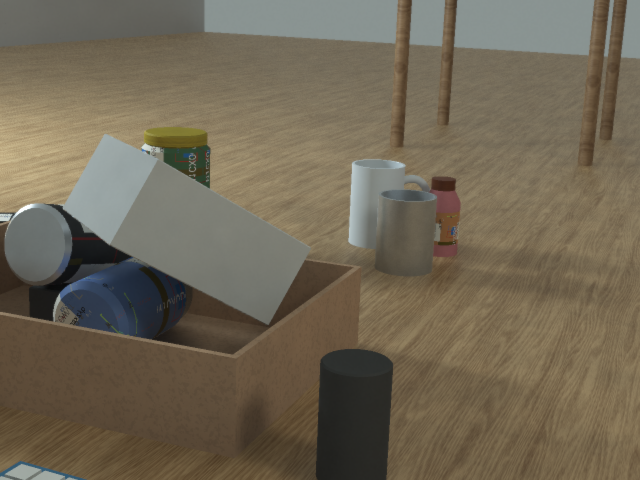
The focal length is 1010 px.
[request] I want the depth gap: how far behind the cylinder at pixel (354, 415) is the mug at pixel (405, 232)?
[a] 33.6 centimeters
[b] 50.2 centimeters
[c] 22.5 centimeters
[d] 74.9 centimeters
[reply] [b] 50.2 centimeters
[request] Depth reading at the spot at (569, 108)?
[a] 497.4 centimeters
[b] 1507.1 centimeters
[c] 865.8 centimeters
[d] 285.7 centimeters
[reply] [d] 285.7 centimeters
[request] Can you measure the box at pixel (185, 229) to the mug at pixel (405, 232)?
[a] 42.6 centimeters
[b] 22.7 centimeters
[reply] [a] 42.6 centimeters
[request] Less than 100 centimeters from the camera: is that where the jar at pixel (125, 300) is?
[a] No
[b] Yes
[reply] [b] Yes
[request] Measure how much further back the spot at (230, 333) is relative to the spot at (371, 437).
[a] 18.1 centimeters
[b] 29.1 centimeters
[c] 11.3 centimeters
[d] 46.5 centimeters
[reply] [b] 29.1 centimeters
[request] Give me the range from the camera to the box at pixel (185, 229).
[a] 47.9 centimeters
[b] 78.3 centimeters
[reply] [b] 78.3 centimeters
[request] Tell me the distance between the camera and the spot at (592, 377).
[a] 137.1 centimeters
[b] 211.3 centimeters
[c] 88.9 centimeters
[reply] [c] 88.9 centimeters
[request] How far away from the viewer does the spot at (124, 105) sit?
[a] 255.1 centimeters
[b] 140.6 centimeters
[reply] [a] 255.1 centimeters
